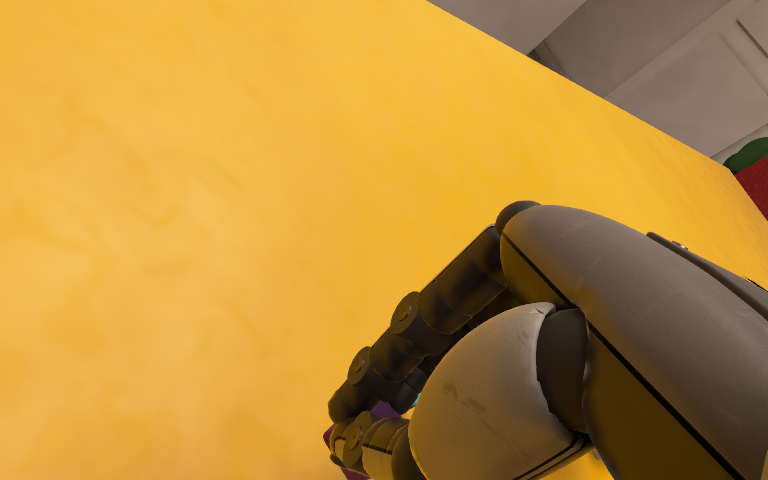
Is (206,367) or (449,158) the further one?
(449,158)

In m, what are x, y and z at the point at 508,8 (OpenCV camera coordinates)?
(0.659, -1.225, 2.656)

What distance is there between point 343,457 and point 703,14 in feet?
14.506

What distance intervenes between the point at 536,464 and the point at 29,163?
25.5cm

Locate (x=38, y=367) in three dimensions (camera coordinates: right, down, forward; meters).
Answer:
(-0.134, 0.049, 0.194)

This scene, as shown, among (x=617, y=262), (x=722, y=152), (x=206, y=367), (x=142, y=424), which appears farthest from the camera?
(x=722, y=152)

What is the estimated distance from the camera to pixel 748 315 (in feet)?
0.198

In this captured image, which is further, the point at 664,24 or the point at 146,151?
the point at 664,24

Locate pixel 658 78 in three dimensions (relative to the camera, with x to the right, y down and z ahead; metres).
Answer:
(1.949, -1.146, 3.563)

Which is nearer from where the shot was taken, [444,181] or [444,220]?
[444,220]

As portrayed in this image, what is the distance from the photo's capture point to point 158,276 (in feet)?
0.804

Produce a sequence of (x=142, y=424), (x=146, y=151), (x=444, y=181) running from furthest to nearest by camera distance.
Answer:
1. (x=444, y=181)
2. (x=146, y=151)
3. (x=142, y=424)

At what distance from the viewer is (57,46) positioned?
277mm

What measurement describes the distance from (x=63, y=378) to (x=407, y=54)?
49.1 centimetres

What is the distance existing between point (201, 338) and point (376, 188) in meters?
0.199

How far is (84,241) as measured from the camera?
23.1 centimetres

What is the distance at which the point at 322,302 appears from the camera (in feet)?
0.995

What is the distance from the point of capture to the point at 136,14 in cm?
33.0

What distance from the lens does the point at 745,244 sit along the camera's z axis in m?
1.389

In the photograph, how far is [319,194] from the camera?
353mm

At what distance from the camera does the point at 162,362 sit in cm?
22.5

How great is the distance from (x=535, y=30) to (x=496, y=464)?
3194 millimetres
